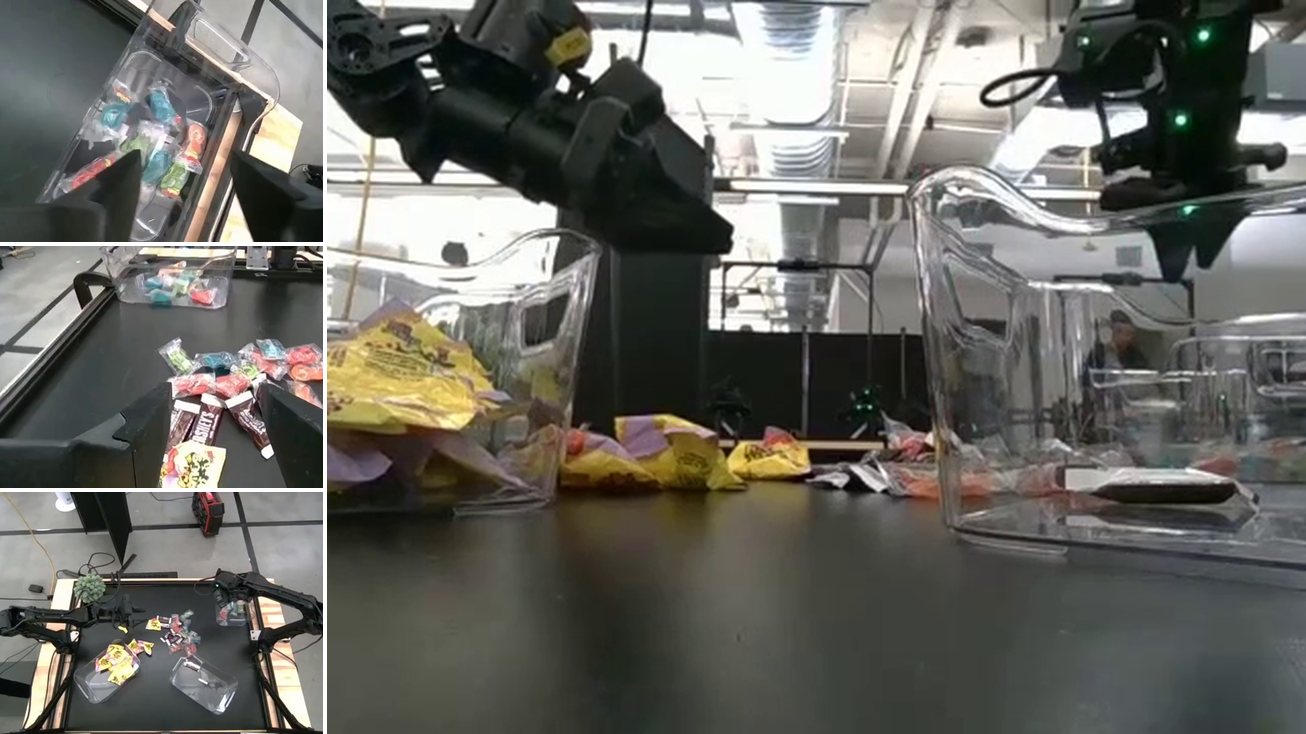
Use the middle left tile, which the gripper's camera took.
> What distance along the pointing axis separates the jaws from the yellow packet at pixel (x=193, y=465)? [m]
0.087 metres from the fingertips.
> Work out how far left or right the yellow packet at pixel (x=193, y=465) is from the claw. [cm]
Best guess: 1.2 centimetres to the left.
